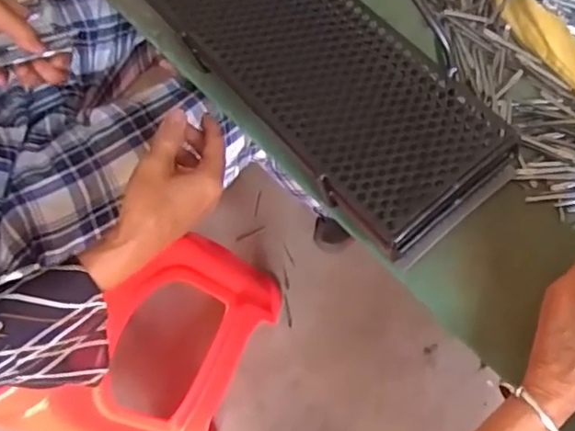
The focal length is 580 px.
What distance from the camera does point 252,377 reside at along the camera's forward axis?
1119 millimetres

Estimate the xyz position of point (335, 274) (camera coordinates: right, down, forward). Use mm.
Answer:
(101, 117, 1150)

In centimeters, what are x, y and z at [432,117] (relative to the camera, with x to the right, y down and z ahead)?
(12.8, -8.5, 49.2)

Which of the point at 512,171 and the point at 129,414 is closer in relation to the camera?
the point at 512,171

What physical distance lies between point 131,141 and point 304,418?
0.616 meters

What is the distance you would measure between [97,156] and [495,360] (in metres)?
0.458

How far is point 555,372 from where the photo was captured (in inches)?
14.98

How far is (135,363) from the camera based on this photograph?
1.150 meters

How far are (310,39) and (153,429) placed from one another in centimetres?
65.3

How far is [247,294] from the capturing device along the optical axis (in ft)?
3.612

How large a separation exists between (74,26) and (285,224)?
0.550 meters

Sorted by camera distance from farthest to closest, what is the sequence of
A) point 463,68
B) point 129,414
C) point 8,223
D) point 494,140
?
point 129,414 > point 8,223 > point 463,68 > point 494,140

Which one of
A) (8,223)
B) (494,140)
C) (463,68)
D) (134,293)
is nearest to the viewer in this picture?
(494,140)

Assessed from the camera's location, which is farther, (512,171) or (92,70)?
(92,70)

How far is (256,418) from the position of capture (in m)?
1.090

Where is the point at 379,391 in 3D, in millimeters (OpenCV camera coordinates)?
(171, 321, 1037)

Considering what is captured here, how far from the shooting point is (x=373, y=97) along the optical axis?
1.672 ft

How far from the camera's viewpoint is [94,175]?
2.186ft

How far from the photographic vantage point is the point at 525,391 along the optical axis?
15.09 inches

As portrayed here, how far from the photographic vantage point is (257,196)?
1.278 meters

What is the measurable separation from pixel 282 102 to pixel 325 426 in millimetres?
696

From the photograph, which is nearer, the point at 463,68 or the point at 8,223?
the point at 463,68

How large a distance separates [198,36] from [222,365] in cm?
60.3
